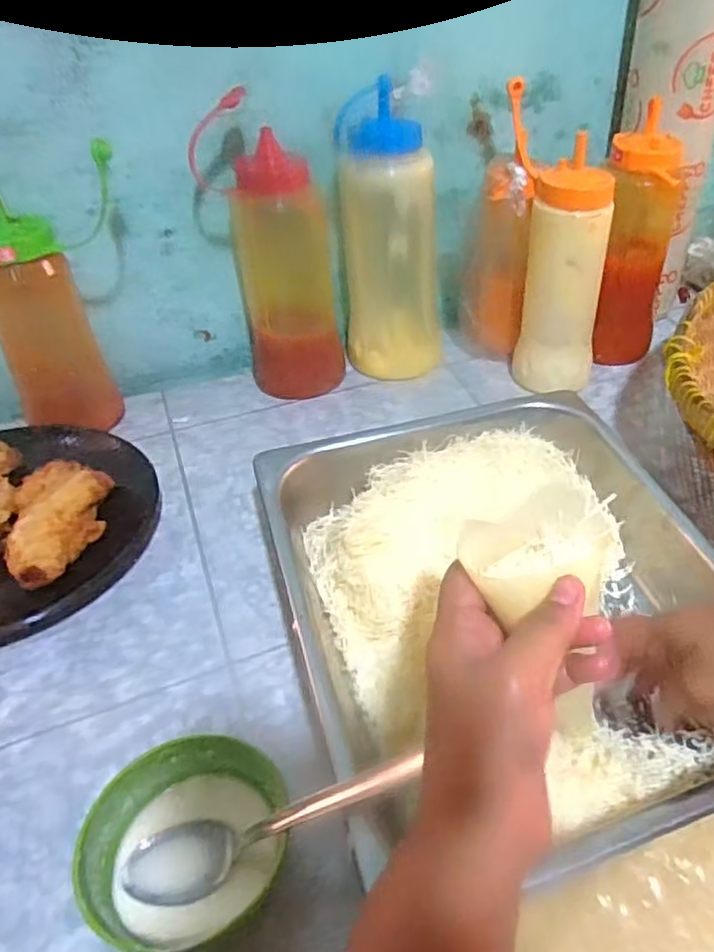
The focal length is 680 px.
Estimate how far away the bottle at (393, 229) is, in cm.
62.8
